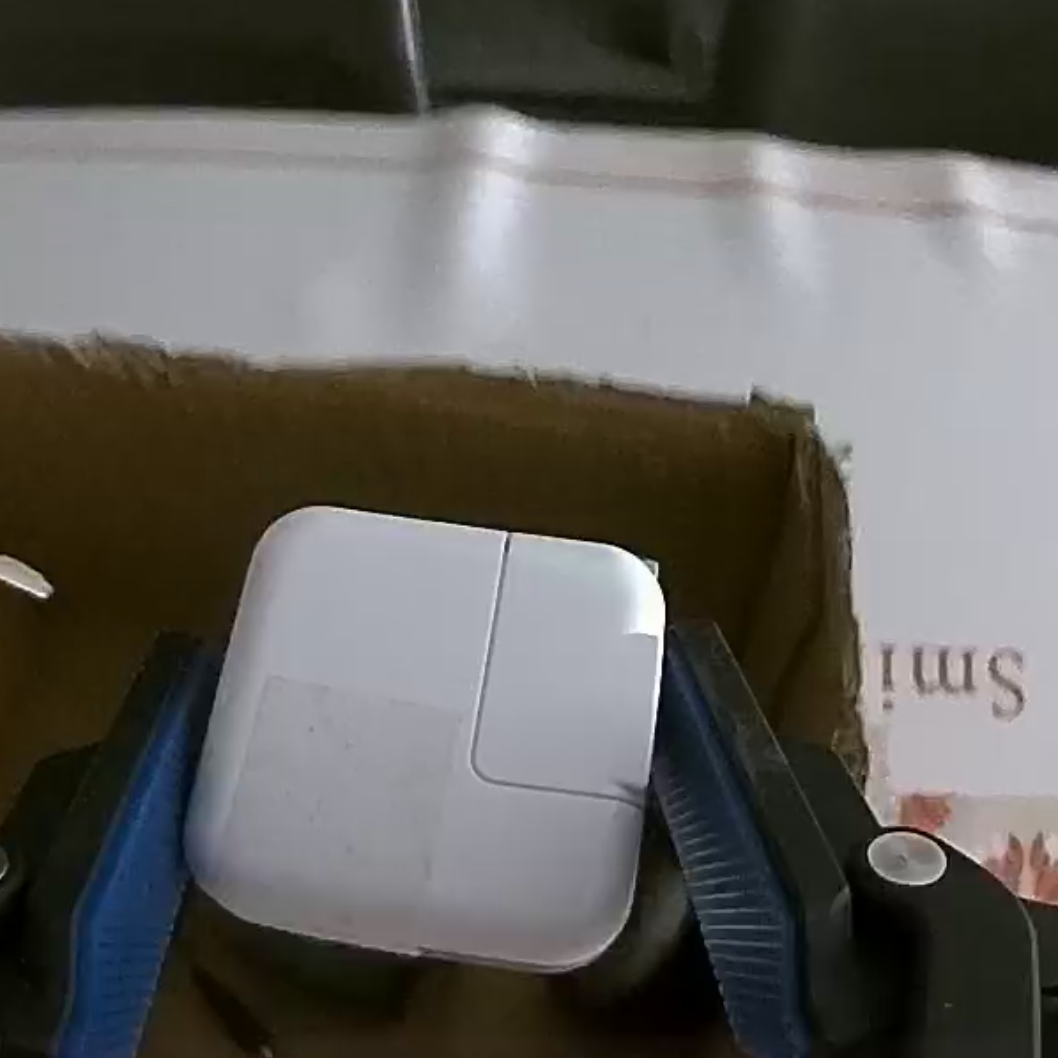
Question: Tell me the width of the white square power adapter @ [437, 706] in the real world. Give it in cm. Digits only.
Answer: 4.2

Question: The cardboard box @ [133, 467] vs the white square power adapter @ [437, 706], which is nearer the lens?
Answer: white square power adapter

